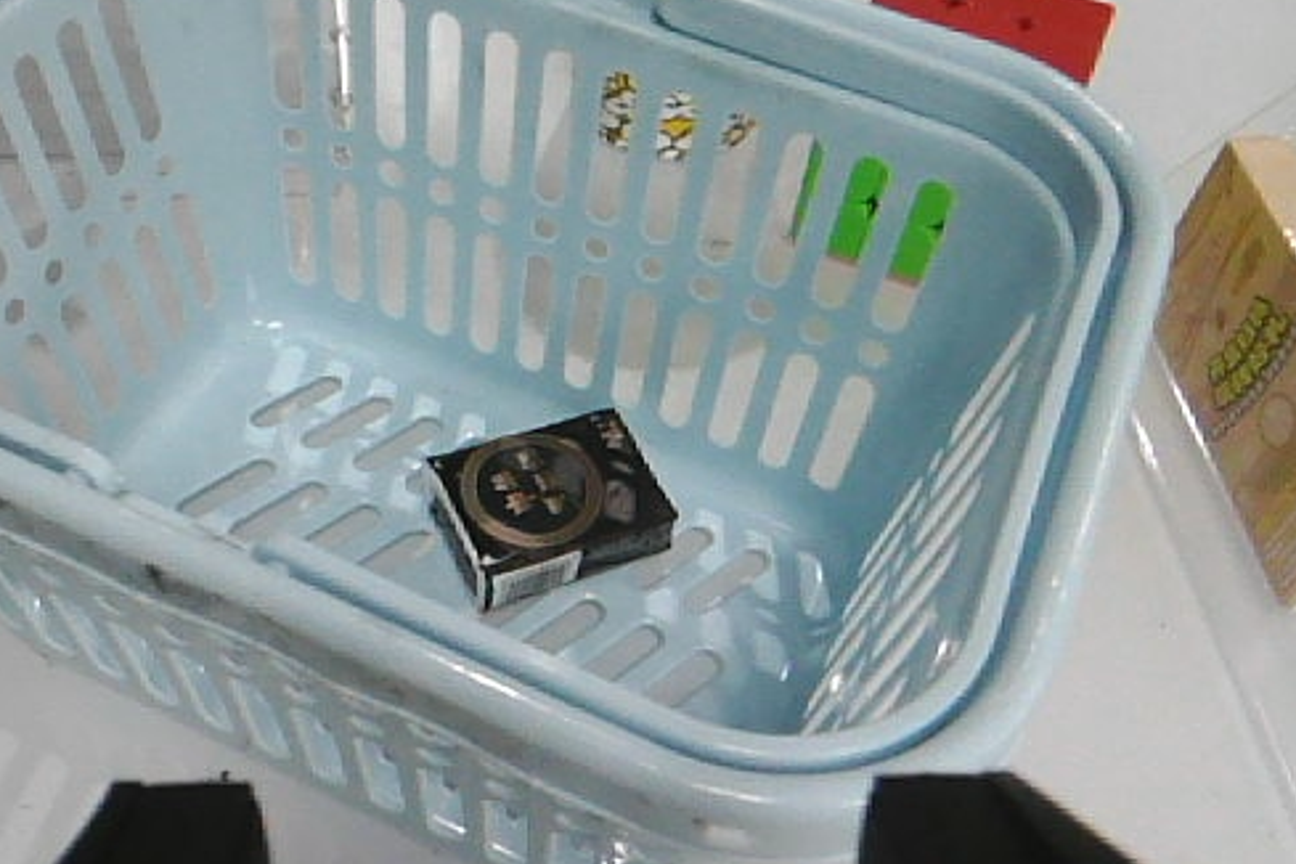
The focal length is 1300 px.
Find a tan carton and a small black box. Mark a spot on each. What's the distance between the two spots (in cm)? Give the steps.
Tan carton: at (1286, 367), depth ≈ 45.3 cm
Small black box: at (549, 512), depth ≈ 43.7 cm
Difference in the image plane ≈ 25.9 cm
Depth difference = 45.3 − 43.7 = 1.6 cm
Distance = √(difference in the image plane² + depth difference²) = √(25.9² + 1.6²) = 25.9 cm
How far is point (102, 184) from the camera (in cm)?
41.0
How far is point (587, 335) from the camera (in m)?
0.45
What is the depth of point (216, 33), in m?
0.41
